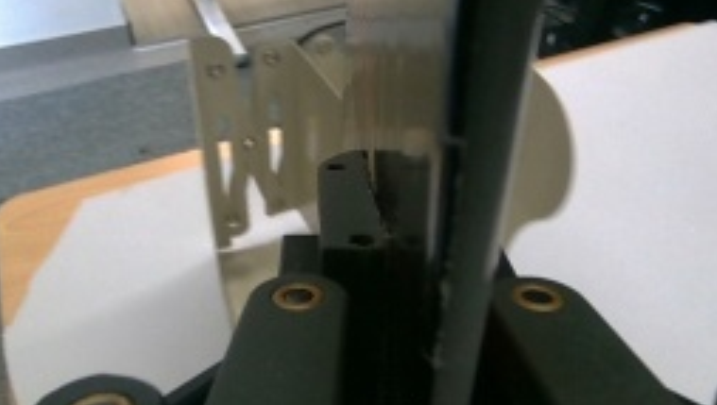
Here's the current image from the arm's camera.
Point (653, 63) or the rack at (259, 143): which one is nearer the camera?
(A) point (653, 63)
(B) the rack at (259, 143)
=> (B)
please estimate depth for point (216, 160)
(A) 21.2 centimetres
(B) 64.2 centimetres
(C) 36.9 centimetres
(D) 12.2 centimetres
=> (C)
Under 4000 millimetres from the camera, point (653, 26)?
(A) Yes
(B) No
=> (A)
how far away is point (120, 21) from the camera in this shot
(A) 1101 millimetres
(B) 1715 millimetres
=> (B)
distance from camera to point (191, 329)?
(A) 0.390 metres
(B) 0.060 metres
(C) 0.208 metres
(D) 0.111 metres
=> (A)
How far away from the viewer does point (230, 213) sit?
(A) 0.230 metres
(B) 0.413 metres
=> (B)
